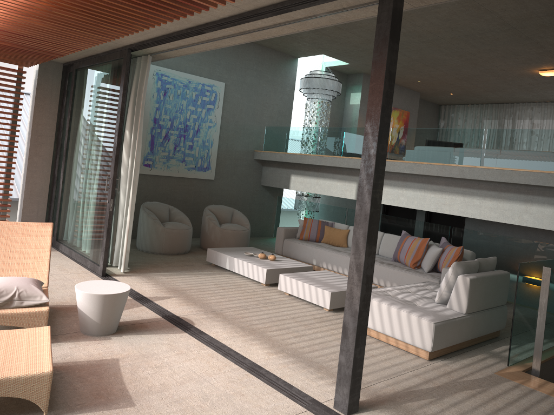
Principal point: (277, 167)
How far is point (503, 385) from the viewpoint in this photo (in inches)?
158

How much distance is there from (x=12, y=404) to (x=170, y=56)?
4586mm

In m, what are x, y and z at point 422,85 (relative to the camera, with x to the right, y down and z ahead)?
(3.94, -2.22, 12.96)

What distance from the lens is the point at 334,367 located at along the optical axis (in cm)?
401

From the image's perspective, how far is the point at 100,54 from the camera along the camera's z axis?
6.69 m

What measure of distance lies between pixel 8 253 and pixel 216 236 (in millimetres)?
4296

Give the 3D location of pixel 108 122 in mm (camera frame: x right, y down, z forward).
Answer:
(-2237, -591, 6345)

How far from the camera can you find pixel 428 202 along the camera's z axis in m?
7.74

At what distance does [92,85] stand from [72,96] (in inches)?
30.5

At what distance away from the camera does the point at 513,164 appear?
6.71 metres

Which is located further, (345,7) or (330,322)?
(330,322)

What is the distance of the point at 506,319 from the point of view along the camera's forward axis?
5344mm

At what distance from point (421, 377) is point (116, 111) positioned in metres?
4.67

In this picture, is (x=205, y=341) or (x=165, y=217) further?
(x=165, y=217)

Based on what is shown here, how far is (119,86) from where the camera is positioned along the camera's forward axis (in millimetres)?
6173

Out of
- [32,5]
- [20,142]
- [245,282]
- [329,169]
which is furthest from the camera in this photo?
[20,142]

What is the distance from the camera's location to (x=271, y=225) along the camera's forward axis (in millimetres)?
11228

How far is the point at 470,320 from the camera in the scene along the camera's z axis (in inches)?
188

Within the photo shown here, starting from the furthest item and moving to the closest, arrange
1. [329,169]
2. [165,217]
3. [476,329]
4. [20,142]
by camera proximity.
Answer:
[20,142]
[329,169]
[165,217]
[476,329]

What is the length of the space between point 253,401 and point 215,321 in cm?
157

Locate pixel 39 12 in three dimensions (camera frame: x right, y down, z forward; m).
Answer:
(-2.15, -1.41, 4.33)

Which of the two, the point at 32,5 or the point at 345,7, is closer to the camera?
the point at 345,7

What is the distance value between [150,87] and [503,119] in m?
10.4
